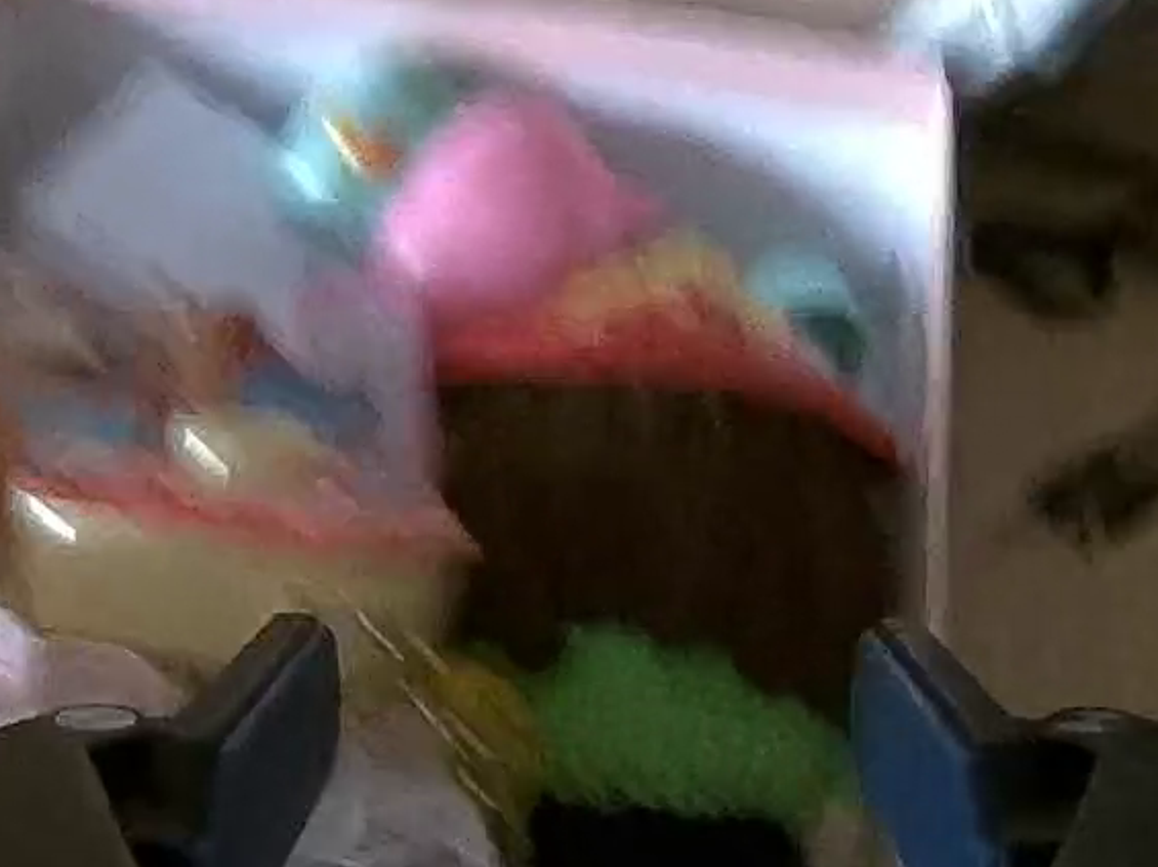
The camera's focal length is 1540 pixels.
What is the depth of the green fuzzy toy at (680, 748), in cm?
20.3
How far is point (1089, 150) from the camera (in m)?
0.305
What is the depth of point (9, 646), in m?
0.173
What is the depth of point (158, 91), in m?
0.291
